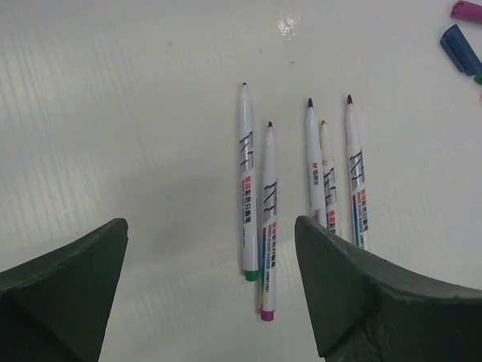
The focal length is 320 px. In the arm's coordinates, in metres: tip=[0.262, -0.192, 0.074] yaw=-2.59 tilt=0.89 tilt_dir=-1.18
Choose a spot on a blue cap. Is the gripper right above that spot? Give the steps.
Blue cap: at (454, 42)
Spot straight below the gripper: (196, 212)
Offset right in the image ≈ 0.195 m
Offset up in the image ≈ 0.129 m
Image right, in the arm's axes = (cos(yaw), sin(yaw)) = (cos(-2.59), sin(-2.59)) = (-0.852, -0.524)
Image up, in the arm's axes = (-sin(yaw), cos(yaw)) = (0.524, -0.852)
Move = offset right · image right + offset up · image up = 0.195 · (-0.852, -0.524) + 0.129 · (0.524, -0.852) = (-0.099, -0.212) m
New position = tip + move = (0.262, -0.192) + (-0.099, -0.212) = (0.163, -0.404) m
Distance to move = √((-0.099)² + (-0.212)²) = 0.234 m
Lined up (within 0.02 m)? 0.234 ≥ 0.02, so no
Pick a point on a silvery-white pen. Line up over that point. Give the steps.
Silvery-white pen: at (245, 121)
Spot straight below the gripper: (196, 212)
Offset right in the image ≈ 0.031 m
Offset up in the image ≈ 0.061 m
Image right, in the arm's axes = (cos(yaw), sin(yaw)) = (cos(-2.59), sin(-2.59)) = (-0.852, -0.524)
Image up, in the arm's axes = (-sin(yaw), cos(yaw)) = (0.524, -0.852)
Move = offset right · image right + offset up · image up = 0.031 · (-0.852, -0.524) + 0.061 · (0.524, -0.852) = (0.006, -0.068) m
New position = tip + move = (0.262, -0.192) + (0.006, -0.068) = (0.268, -0.260) m
Distance to move = √(0.006² + (-0.068)²) = 0.068 m
Lined up already (within 0.02 m)? 0.068 ≥ 0.02, so no
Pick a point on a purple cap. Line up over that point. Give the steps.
Purple cap: at (467, 10)
Spot straight below the gripper: (196, 212)
Offset right in the image ≈ 0.205 m
Offset up in the image ≈ 0.153 m
Image right, in the arm's axes = (cos(yaw), sin(yaw)) = (cos(-2.59), sin(-2.59)) = (-0.852, -0.524)
Image up, in the arm's axes = (-sin(yaw), cos(yaw)) = (0.524, -0.852)
Move = offset right · image right + offset up · image up = 0.205 · (-0.852, -0.524) + 0.153 · (0.524, -0.852) = (-0.094, -0.238) m
New position = tip + move = (0.262, -0.192) + (-0.094, -0.238) = (0.168, -0.430) m
Distance to move = √((-0.094)² + (-0.238)²) = 0.256 m
Lined up already (within 0.02 m)? 0.256 ≥ 0.02, so no
